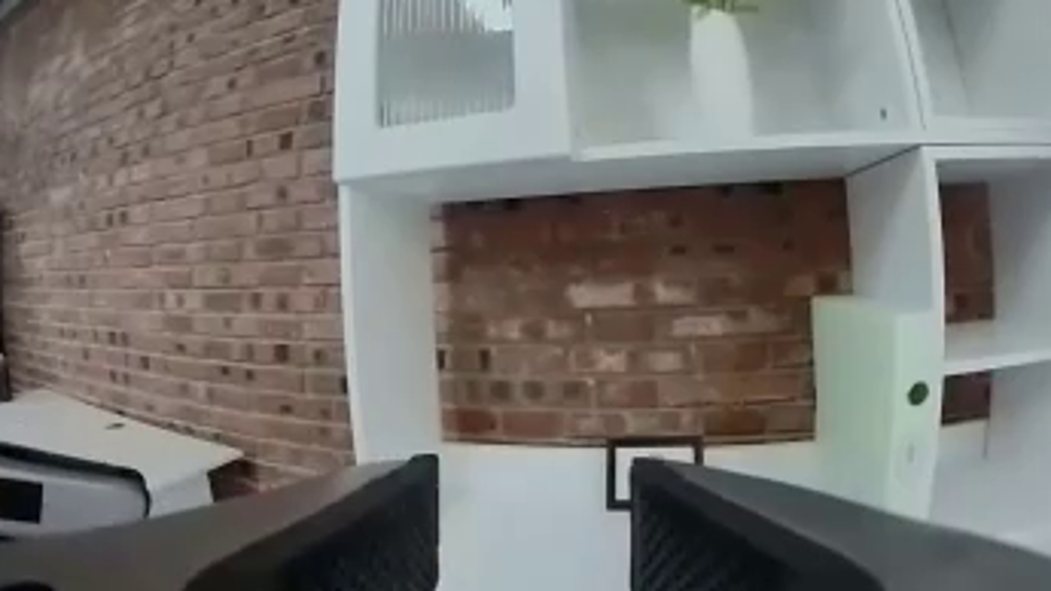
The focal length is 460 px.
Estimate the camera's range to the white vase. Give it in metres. Estimated at 0.531 m.
